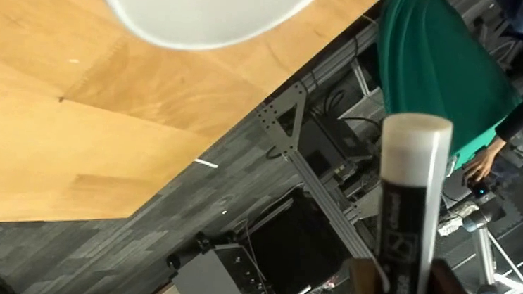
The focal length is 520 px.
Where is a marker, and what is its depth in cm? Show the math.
Pixel: (415, 132)
Edge pixels: (378, 230), (434, 238)
Apparent span = sqrt((434 - 378)**2 + (238 - 230)**2) = 57 px
Physical span ~ 1.6 cm
Distance from the camera = focal length * physical span / apparent span = 520 * 1.6 / 57 = 14.6 cm
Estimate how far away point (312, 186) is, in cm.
234.6
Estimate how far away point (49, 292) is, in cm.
297.8
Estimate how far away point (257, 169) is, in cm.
324.4
